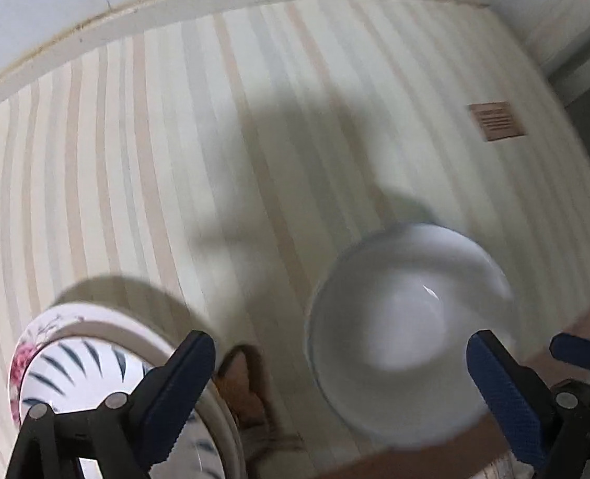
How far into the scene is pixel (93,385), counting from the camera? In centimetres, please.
19.2

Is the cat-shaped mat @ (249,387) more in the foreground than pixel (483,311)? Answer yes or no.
No.

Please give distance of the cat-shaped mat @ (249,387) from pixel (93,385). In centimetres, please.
12.5

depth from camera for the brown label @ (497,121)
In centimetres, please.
29.7

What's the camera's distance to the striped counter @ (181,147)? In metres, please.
0.260

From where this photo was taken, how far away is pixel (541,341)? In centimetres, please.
24.5

